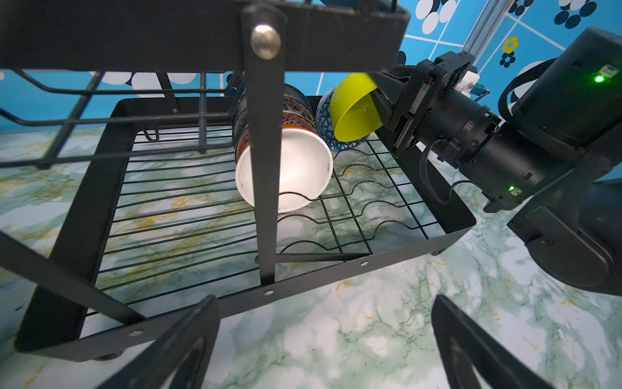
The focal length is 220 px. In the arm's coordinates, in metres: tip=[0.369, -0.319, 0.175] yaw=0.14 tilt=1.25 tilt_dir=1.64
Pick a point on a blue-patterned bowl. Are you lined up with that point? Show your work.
Blue-patterned bowl: at (323, 118)
Spot straight below the gripper: (290, 362)
Gap right in the image: about 0.019 m
Gap up in the image: about 0.276 m
Image right, in the arm's axes = (cos(yaw), sin(yaw)) = (cos(0.14), sin(0.14)) = (0.990, 0.140)
Image up, in the arm's axes = (-sin(yaw), cos(yaw)) = (-0.140, 0.990)
Move = gap right * image right + gap up * image up = 0.019 * (0.990, 0.140) + 0.276 * (-0.140, 0.990) = (-0.020, 0.276) m
Goal = tip + move = (0.369, -0.319) + (-0.020, 0.276) = (0.349, -0.043) m
Length of the move = sqrt((-0.020)^2 + 0.276^2) = 0.277 m
Lined up (within 0.02 m)? 0.277 >= 0.02, so no
